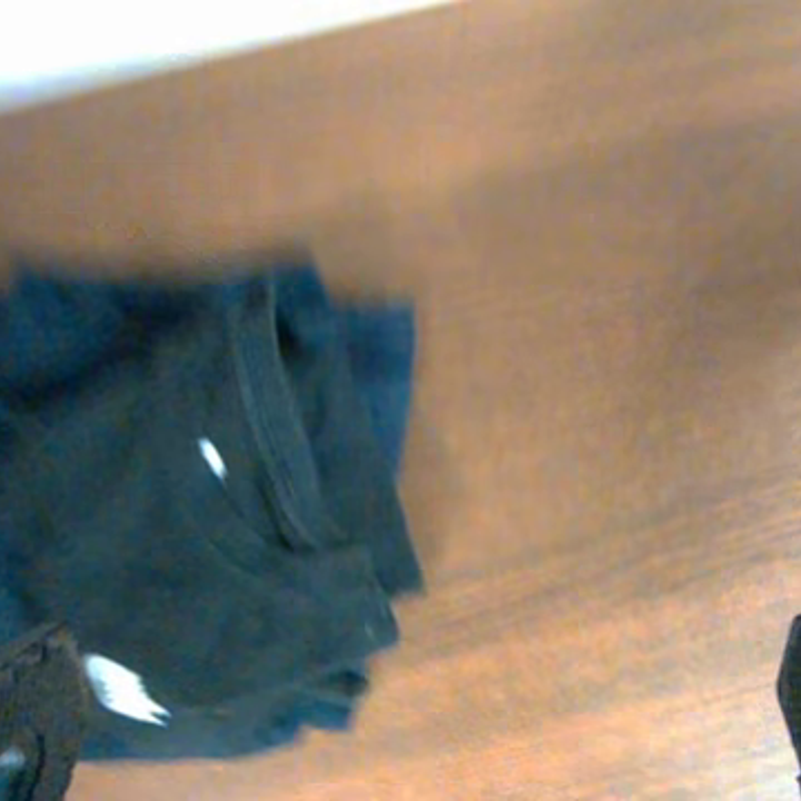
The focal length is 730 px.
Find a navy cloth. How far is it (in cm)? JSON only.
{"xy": [47, 515], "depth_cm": 34.1}
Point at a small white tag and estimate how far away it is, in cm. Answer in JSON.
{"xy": [116, 681], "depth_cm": 33.2}
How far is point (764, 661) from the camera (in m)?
0.401
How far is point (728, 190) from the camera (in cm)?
46.4
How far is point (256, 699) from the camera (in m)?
0.335
